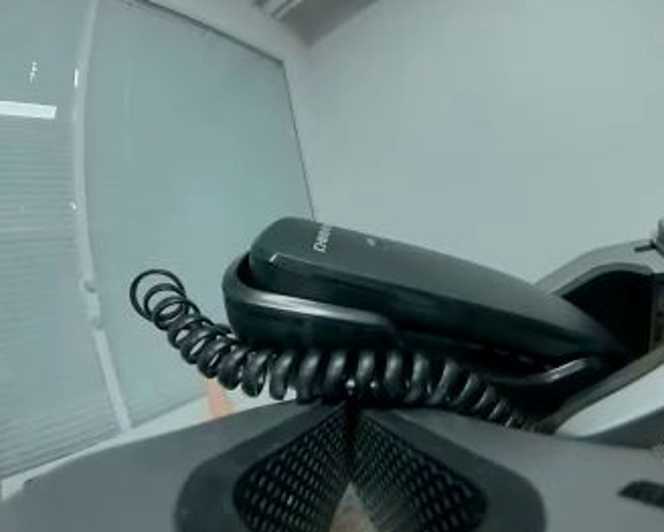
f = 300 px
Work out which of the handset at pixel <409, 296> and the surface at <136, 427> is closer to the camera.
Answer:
The handset at pixel <409, 296> is the nearer one.
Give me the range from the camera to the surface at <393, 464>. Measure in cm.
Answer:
8.0 cm or so.
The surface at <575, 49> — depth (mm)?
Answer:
It's 941 mm away.
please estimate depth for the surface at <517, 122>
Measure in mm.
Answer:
Close to 1122 mm.
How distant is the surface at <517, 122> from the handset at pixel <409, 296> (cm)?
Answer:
143.4 cm or so.
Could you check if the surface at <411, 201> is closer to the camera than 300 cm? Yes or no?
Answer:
yes
